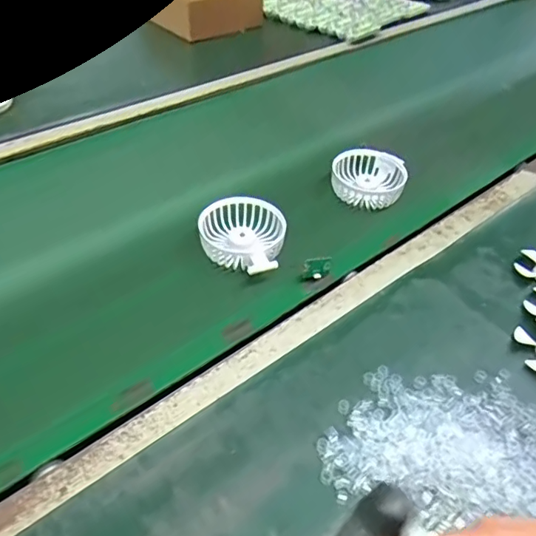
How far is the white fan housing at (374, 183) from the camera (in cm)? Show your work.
Endpoints: (330, 179), (408, 179)
Real span ~ 9.5 cm
Apparent span = 408 - 330 = 78 px
Focal length ~ 530 px
Distance = focal length * real span / apparent span = 530 * 9.5 / 78 = 64.6 cm
